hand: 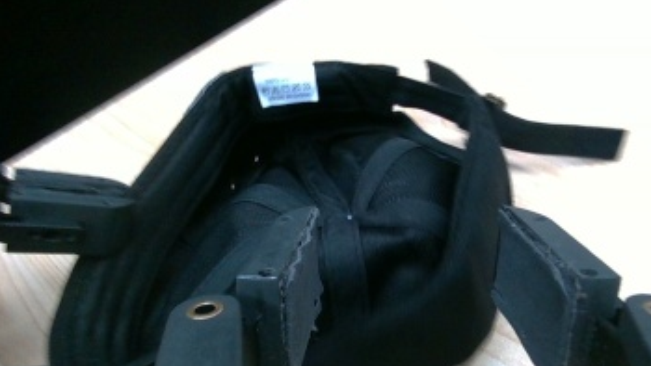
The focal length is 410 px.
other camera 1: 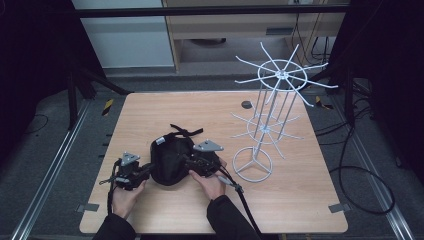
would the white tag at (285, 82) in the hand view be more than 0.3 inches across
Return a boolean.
True
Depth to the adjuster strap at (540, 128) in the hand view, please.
Close to 8.3 inches.
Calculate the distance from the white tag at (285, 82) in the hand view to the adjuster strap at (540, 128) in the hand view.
5.3 inches or so.
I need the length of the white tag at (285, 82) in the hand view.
1.2 inches, roughly.
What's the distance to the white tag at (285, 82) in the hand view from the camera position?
I'd estimate 7.9 inches.
